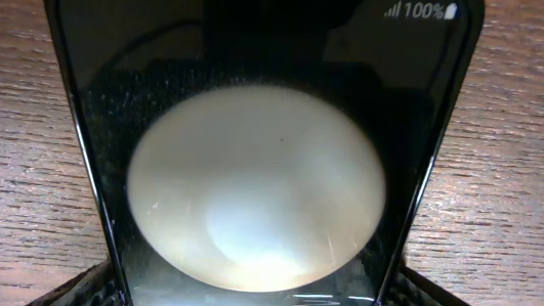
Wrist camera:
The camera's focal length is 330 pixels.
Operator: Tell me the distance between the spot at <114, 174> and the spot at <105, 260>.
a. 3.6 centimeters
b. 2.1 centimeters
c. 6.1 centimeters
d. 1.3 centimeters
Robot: a.
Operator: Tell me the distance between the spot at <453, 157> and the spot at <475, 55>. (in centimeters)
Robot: 2.3 centimeters
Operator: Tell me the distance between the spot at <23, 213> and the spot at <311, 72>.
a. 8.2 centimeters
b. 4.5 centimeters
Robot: a.
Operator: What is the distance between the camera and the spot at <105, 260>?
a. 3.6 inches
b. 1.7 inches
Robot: a.
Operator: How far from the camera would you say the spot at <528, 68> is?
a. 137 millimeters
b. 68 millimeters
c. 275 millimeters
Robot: b.
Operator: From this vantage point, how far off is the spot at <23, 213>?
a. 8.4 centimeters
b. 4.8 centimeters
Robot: a.
